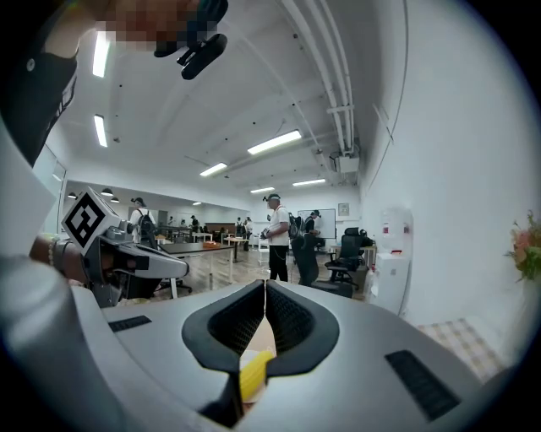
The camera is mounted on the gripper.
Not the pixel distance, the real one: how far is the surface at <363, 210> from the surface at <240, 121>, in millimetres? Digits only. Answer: 2934
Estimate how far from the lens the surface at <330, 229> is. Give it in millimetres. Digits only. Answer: 2371
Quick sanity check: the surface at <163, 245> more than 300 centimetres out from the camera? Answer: No
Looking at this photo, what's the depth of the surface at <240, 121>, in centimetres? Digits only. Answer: 175.0
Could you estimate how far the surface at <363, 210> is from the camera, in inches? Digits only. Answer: 93.8
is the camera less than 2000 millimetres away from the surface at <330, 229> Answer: No
